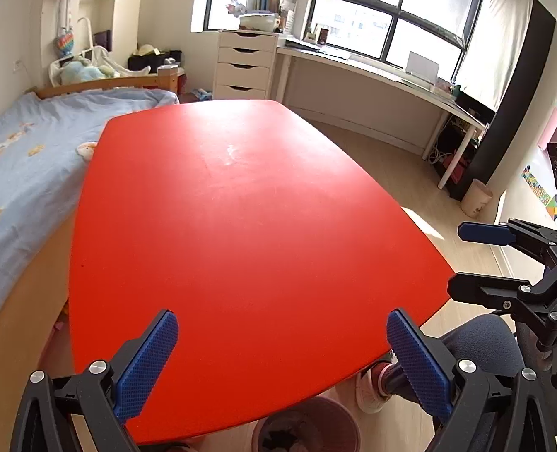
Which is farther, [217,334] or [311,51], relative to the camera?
[311,51]

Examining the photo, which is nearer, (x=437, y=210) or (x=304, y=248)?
(x=304, y=248)

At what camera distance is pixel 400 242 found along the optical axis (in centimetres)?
35.9

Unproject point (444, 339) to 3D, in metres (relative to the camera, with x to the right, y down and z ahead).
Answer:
(0.275, 0.183, 0.325)

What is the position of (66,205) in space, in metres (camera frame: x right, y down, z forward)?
(-0.508, -0.059, 0.454)

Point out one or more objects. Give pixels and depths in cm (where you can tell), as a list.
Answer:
- black-framed window (395,8)
- long white desk (370,72): 117.9 cm

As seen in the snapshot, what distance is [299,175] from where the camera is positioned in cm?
44.1

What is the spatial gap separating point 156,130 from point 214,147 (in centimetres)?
16.8

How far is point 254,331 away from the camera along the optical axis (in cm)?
23.2

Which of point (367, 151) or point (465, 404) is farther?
point (367, 151)

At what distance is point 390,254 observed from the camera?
33.8cm

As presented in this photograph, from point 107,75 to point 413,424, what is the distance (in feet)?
6.752

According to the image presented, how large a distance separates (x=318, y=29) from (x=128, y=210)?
1.989 metres

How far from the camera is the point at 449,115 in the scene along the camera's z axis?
63.91 inches

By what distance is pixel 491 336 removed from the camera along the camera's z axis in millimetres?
227

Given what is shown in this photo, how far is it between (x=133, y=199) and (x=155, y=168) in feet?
0.285

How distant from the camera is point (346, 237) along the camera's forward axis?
13.68 inches

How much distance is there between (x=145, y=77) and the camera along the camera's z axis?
31.16 inches
